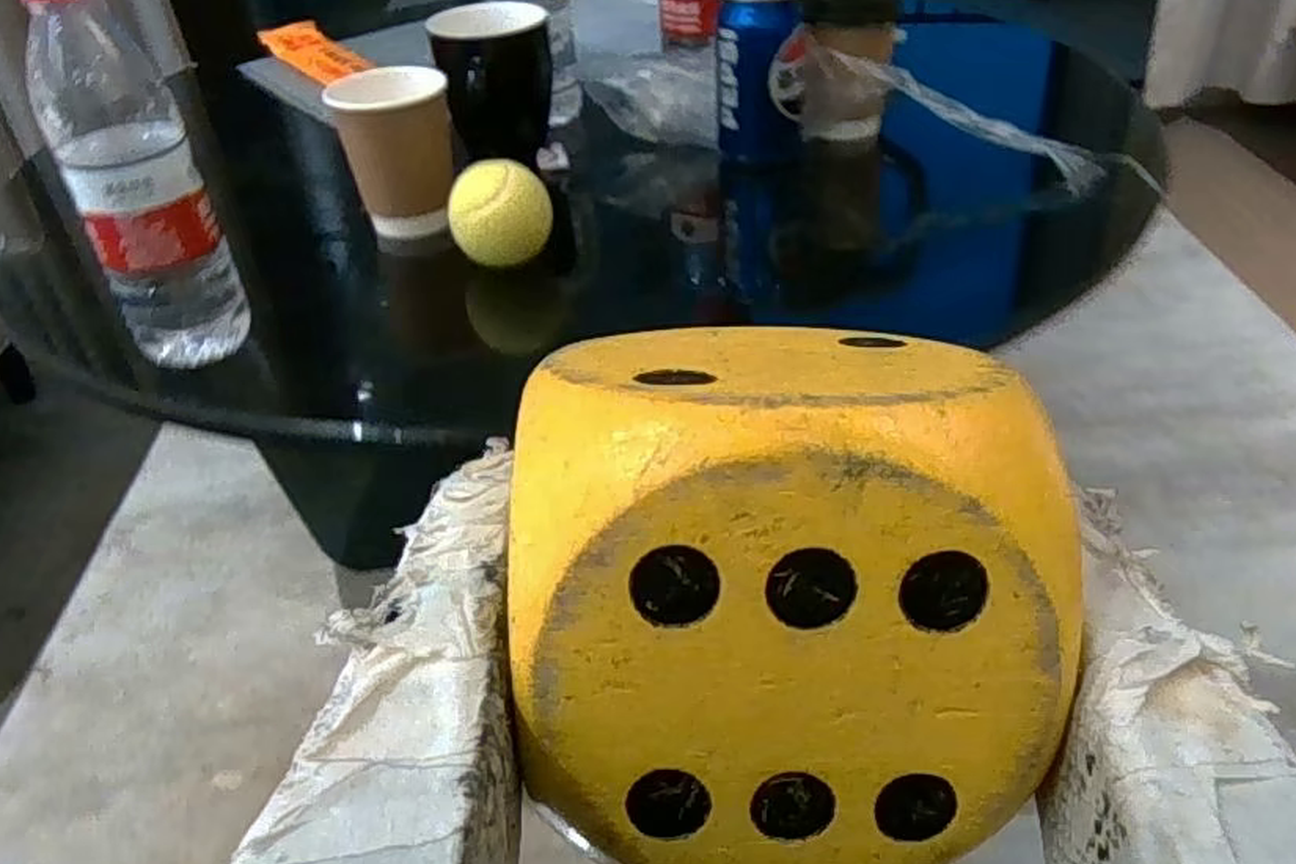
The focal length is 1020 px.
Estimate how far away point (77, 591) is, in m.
1.101
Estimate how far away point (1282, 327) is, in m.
1.366
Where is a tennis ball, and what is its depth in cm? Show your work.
Pixel: (500, 208)
Edge pixels: (500, 159), (500, 267)
Apparent span = 267 - 159 = 108 px
Physical span ≈ 6.6 cm
Distance = focal length × physical span / apparent span = 1020 × 6.6 / 108 = 62.3 cm
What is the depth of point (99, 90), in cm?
49.5
